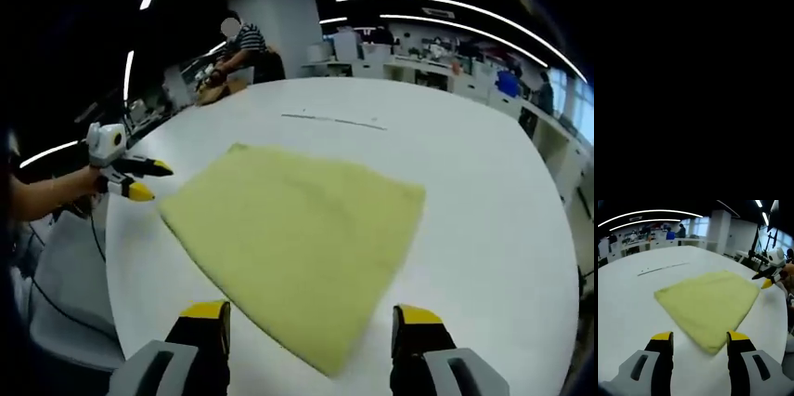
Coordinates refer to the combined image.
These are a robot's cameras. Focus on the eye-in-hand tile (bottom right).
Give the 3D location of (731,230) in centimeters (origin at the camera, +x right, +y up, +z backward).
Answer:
(188.6, 370.6, -343.2)

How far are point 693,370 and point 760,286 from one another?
0.472m

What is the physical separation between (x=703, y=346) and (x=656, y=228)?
6.223m

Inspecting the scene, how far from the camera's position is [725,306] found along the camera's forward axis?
0.225 metres

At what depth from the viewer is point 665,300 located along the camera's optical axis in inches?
8.51

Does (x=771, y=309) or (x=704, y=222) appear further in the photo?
(x=704, y=222)

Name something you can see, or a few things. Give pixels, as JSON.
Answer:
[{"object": "big white table", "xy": [614, 306]}]

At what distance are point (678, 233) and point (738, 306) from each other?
4.974 m

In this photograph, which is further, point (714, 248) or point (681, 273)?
point (714, 248)

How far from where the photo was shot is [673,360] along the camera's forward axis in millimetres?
116

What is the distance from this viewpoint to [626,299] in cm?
20.1

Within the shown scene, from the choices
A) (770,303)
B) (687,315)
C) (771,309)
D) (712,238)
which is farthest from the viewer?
(712,238)

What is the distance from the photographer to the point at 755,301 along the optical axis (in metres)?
0.260

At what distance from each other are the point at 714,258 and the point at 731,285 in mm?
391

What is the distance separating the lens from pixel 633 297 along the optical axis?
21.2 centimetres

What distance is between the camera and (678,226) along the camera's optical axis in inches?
162.99

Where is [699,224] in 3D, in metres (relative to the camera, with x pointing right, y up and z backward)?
(0.129, 4.459, -3.855)

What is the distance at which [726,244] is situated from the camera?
13.128 ft
